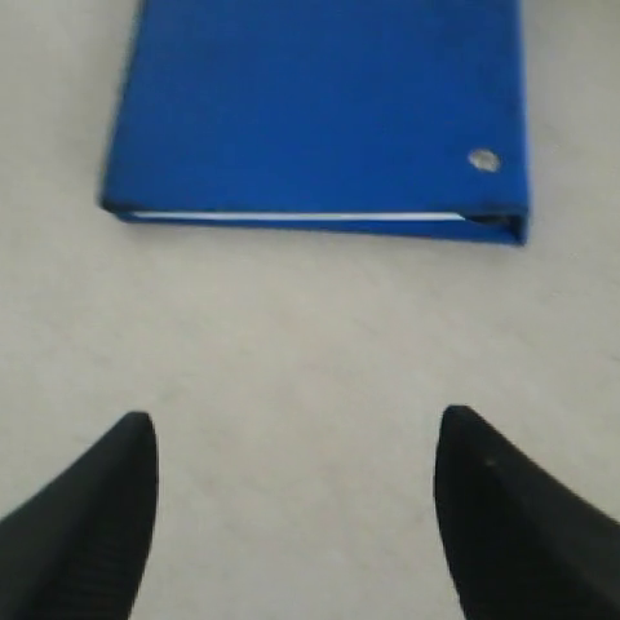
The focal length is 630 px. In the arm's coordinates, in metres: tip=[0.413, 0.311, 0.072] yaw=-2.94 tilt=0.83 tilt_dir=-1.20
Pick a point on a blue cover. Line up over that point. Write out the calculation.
Blue cover: pixel (335, 115)
Spot straight below the gripper: (343, 514)
Error right in the picture ≈ 0.002 m
Error up in the picture ≈ 0.129 m
Picture right, in the arm's axes = (cos(yaw), sin(yaw)) = (cos(-2.94), sin(-2.94)) = (-0.980, -0.200)
Picture up, in the arm's axes = (-sin(yaw), cos(yaw)) = (0.200, -0.980)
Move = error right · picture right + error up · picture up = 0.002 · (-0.980, -0.200) + 0.129 · (0.200, -0.980) = (0.024, -0.127) m
Goal = tip + move = (0.413, 0.311) + (0.024, -0.127) = (0.437, 0.184) m
Length of the move = √(0.024² + (-0.127)²) = 0.129 m
Already lined up (within 0.02 m)? 0.129 ≥ 0.02, so no
